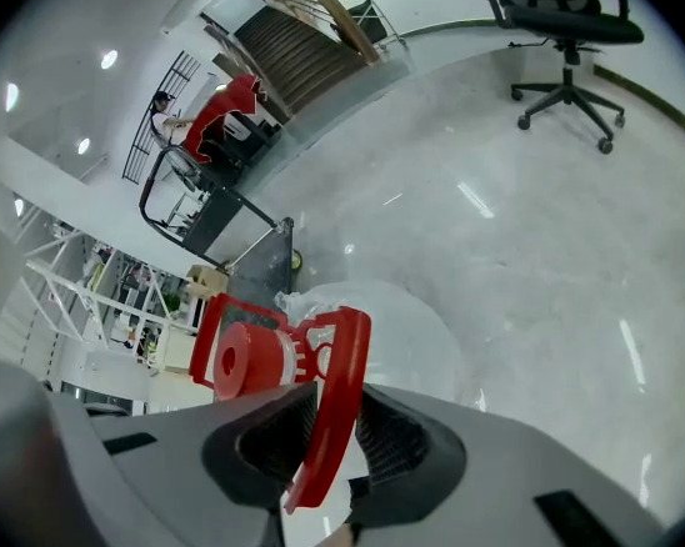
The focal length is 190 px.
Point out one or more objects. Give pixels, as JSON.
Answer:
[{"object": "red handle", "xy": [340, 370]}, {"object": "tape dispenser", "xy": [243, 359]}]

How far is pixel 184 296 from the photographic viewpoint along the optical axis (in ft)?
5.320

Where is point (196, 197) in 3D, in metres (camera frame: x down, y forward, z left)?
(-2.853, 5.638, 5.215)

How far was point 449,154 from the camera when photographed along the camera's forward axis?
0.756 metres

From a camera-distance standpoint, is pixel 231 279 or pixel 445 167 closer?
pixel 445 167

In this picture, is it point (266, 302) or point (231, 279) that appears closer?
point (266, 302)

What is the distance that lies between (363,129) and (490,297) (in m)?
1.033

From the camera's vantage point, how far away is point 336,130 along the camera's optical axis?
92.4cm

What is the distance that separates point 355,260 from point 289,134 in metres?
1.665

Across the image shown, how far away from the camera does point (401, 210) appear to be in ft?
2.578

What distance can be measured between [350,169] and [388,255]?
71.2 centimetres

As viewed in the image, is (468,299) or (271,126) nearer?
(468,299)

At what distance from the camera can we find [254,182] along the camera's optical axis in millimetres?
1527

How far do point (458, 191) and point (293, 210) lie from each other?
1.042 metres

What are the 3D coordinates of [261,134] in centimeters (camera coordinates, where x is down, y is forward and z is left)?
(-154.1, 174.3, 86.1)

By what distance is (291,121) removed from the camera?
6.461 feet

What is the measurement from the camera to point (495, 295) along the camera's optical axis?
0.464 metres

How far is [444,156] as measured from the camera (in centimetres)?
76.8
